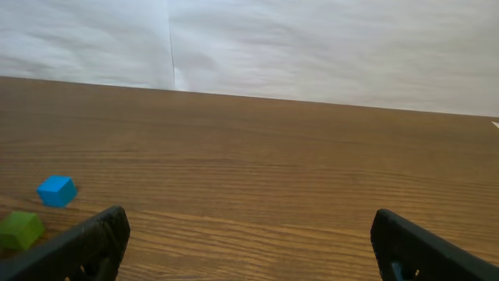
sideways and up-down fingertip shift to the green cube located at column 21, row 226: left: 231 millimetres, down: 121 millimetres
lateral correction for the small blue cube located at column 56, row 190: left
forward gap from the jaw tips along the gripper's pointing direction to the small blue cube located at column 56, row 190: 164 millimetres
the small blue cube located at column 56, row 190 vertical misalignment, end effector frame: down: 121 millimetres
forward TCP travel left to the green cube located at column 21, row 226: 108 millimetres
